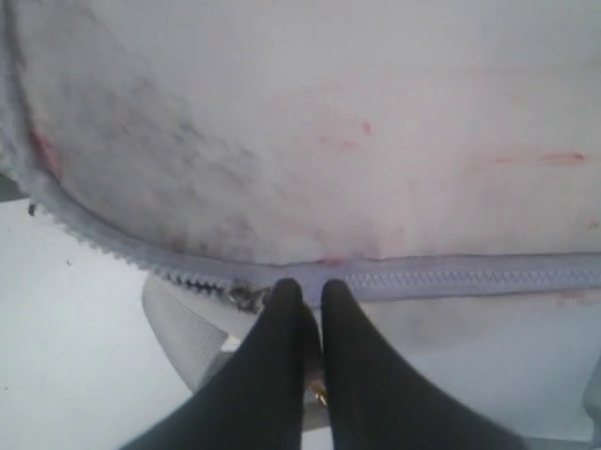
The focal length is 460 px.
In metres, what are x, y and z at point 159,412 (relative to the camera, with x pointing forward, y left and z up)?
(0.280, 0.084, -0.125)

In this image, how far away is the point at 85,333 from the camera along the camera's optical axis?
0.934 feet

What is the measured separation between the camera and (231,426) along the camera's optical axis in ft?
0.206

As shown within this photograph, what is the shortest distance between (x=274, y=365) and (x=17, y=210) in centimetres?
26.7

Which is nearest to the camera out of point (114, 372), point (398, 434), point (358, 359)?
point (398, 434)

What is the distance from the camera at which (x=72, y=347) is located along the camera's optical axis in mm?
286

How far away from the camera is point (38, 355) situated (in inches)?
11.34

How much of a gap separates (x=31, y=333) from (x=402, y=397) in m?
0.289

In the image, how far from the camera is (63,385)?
0.941ft

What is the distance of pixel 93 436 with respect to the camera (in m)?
0.285

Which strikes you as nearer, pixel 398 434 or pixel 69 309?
pixel 398 434

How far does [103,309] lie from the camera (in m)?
0.283

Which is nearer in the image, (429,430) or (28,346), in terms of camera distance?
(429,430)

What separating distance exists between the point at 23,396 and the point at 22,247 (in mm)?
92

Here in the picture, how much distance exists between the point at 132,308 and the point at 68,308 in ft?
0.135

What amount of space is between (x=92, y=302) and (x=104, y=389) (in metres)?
0.054

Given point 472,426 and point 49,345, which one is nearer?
point 472,426

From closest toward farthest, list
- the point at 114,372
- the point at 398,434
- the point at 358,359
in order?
the point at 398,434
the point at 358,359
the point at 114,372

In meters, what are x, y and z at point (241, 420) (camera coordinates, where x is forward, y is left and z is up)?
(0.065, 0.008, -0.030)

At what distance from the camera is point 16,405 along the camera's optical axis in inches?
11.42

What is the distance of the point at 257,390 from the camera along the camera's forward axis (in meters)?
0.074

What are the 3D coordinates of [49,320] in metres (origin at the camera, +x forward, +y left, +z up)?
(0.287, 0.153, -0.071)
